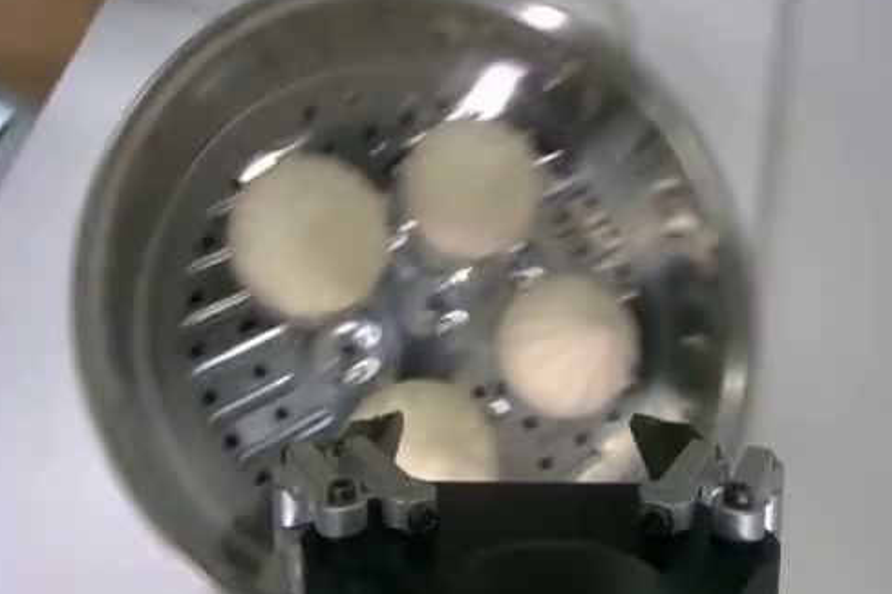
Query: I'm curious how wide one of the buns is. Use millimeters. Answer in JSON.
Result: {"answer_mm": 74}
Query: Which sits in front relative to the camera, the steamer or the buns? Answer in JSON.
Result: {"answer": "steamer"}
